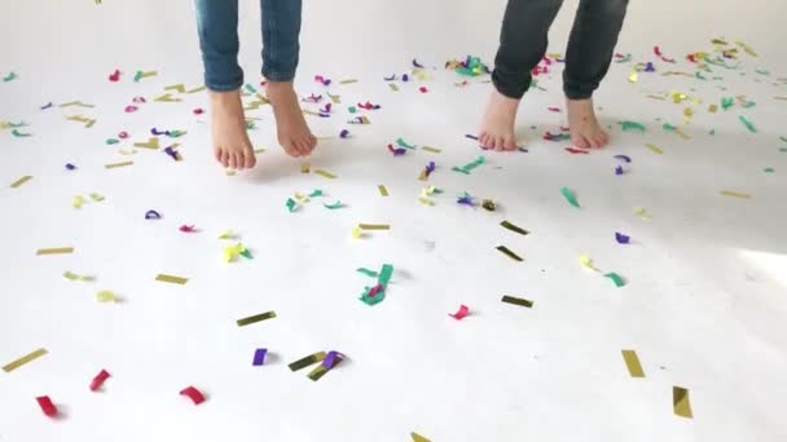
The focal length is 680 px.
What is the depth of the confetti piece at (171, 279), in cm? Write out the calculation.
Edge pixels: (155, 276), (187, 281)
Real size ≈ 4.1 cm
Apparent size = sqrt((187 - 155)^2 + (281 - 276)^2) = 32 px
Distance from the camera = focal length * real size / apparent size = 680 * 4.1 / 32 = 87.1 cm
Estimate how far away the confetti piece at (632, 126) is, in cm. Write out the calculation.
Edge pixels: (620, 125), (644, 126)
Real size ≈ 4.8 cm
Apparent size = sqrt((644 - 620)^2 + (126 - 125)^2) = 24 px
Distance from the camera = focal length * real size / apparent size = 680 * 4.8 / 24 = 136.0 cm
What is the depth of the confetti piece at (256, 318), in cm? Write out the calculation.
Edge pixels: (236, 324), (275, 313)
Real size ≈ 4.8 cm
Apparent size = sqrt((275 - 236)^2 + (324 - 313)^2) = 41 px
Distance from the camera = focal length * real size / apparent size = 680 * 4.8 / 41 = 79.6 cm
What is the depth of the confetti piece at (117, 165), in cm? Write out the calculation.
Edge pixels: (104, 167), (133, 162)
Real size ≈ 4.9 cm
Apparent size = sqrt((133 - 104)^2 + (167 - 162)^2) = 29 px
Distance from the camera = focal length * real size / apparent size = 680 * 4.9 / 29 = 114.9 cm
